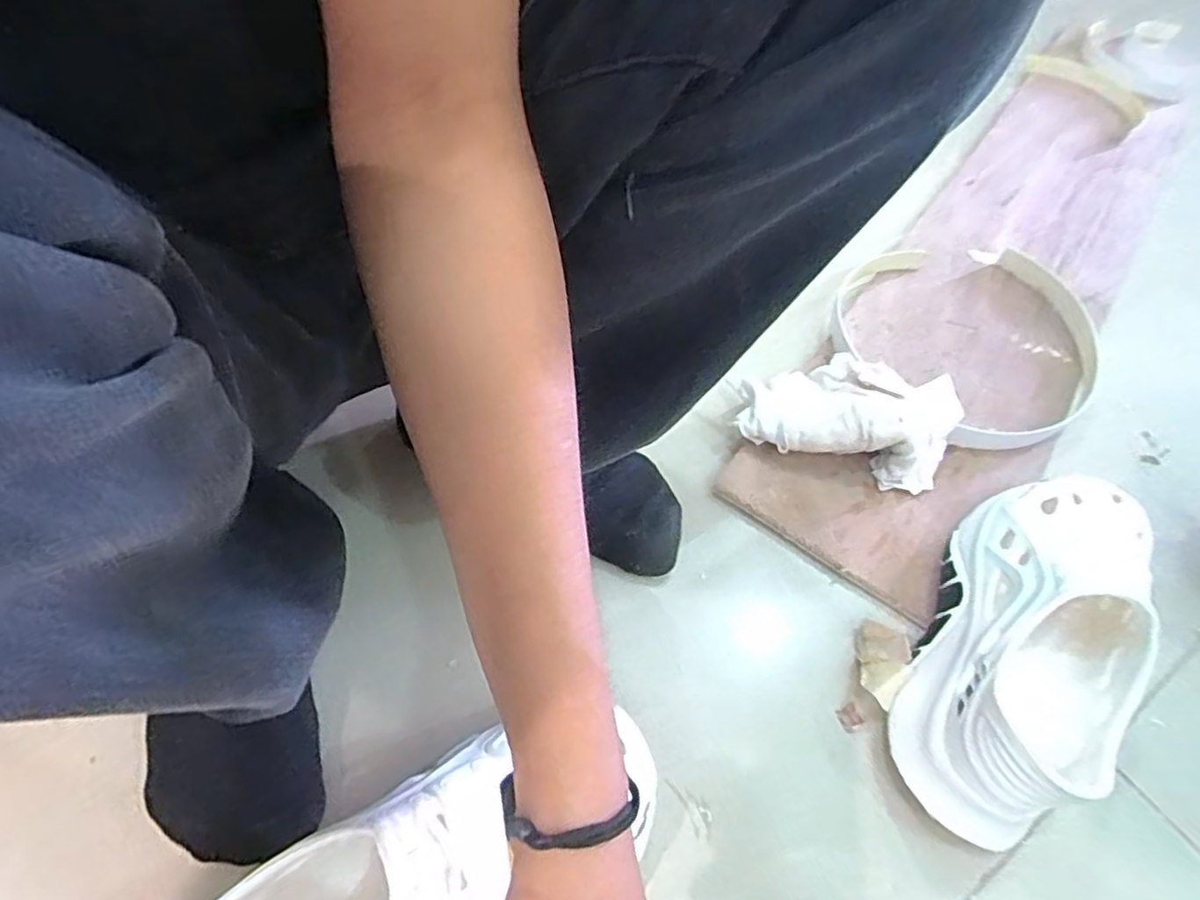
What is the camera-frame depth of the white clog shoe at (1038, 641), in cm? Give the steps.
Opposite edges: (1096, 478), (969, 842)
Physical size parallel to the image plane ~ 24.4 cm
Apparent size = sqrt((1096 - 969)**2 + (842 - 478)**2) = 386 px
Focal length ~ 680 px
Depth = focal length * physical size / apparent size = 680 * 24.4 / 386 = 43.0 cm
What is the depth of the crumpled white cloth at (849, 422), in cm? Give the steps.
Opposite edges: (747, 385), (942, 458)
Physical size parallel to the image plane ~ 16.8 cm
Apparent size = sqrt((942 - 747)**2 + (458 - 385)**2) = 208 px
Depth = focal length * physical size / apparent size = 680 * 16.8 / 208 = 54.9 cm
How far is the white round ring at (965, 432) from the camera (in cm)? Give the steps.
Opposite edges: (831, 345), (1098, 345)
Physical size parallel to the image plane ~ 24.8 cm
Apparent size = 1098 - 831 = 267 px
Depth = focal length * physical size / apparent size = 680 * 24.8 / 267 = 63.2 cm
